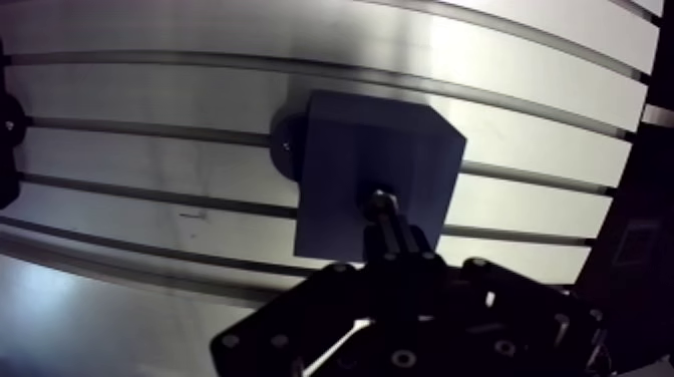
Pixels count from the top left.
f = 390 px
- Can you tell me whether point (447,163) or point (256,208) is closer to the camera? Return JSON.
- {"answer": "point (447,163)"}
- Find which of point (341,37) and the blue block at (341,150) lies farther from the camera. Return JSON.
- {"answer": "point (341,37)"}
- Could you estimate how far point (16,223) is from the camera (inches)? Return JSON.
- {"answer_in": 11.0}
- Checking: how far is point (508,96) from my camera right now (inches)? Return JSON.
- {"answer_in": 9.2}
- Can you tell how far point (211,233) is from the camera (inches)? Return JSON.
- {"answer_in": 10.8}
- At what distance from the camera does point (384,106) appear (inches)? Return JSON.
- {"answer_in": 8.1}
